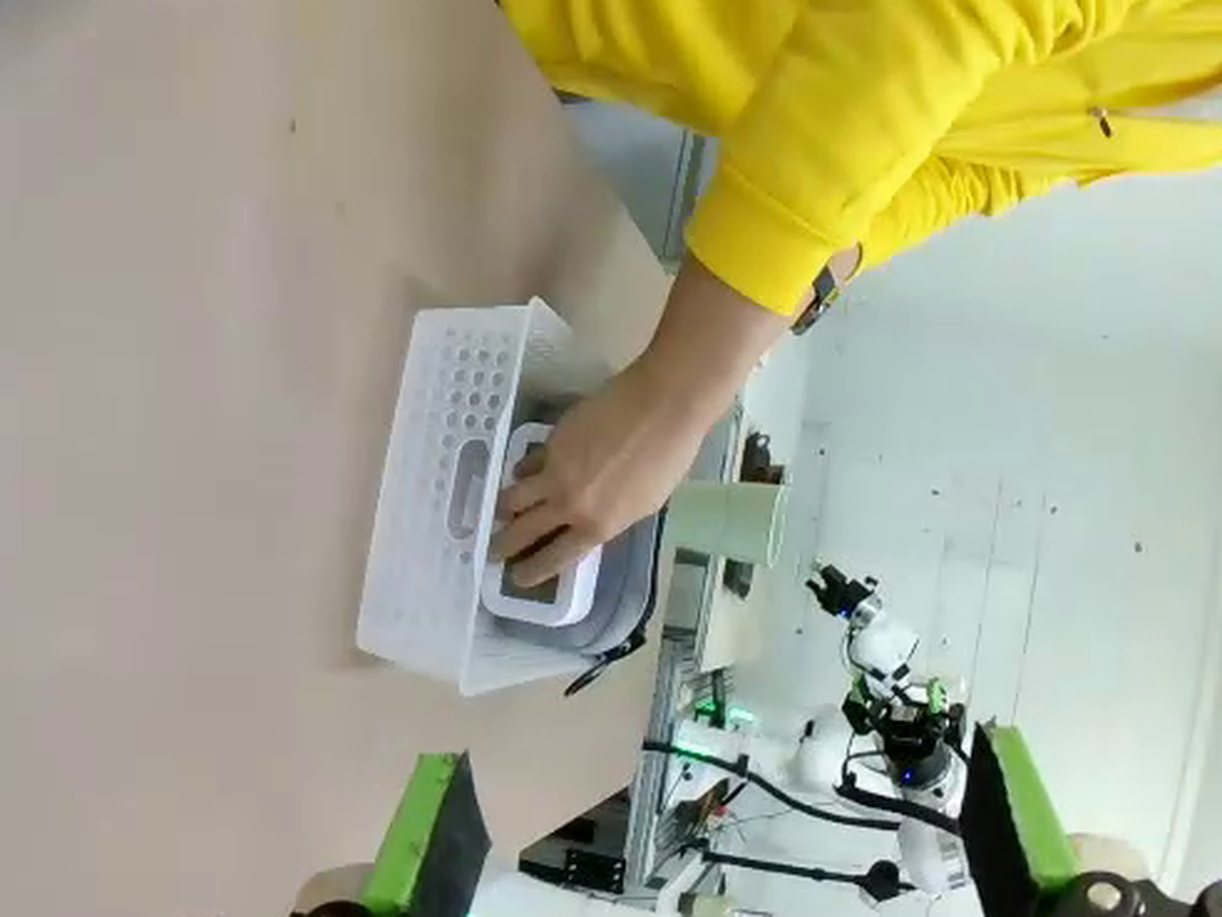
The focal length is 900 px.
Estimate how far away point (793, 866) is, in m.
3.12
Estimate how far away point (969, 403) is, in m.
3.56
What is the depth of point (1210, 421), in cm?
322.9
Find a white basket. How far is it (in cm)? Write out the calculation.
Location: (480, 364)
Edges: (469, 694), (495, 310)
Size in the image = √((495 − 469)² + (694 − 310)²) = 385 px
Physical size ≈ 20.3 cm
Depth = focal length × physical size / size in the image = 900 × 20.3 / 385 = 47.5 cm
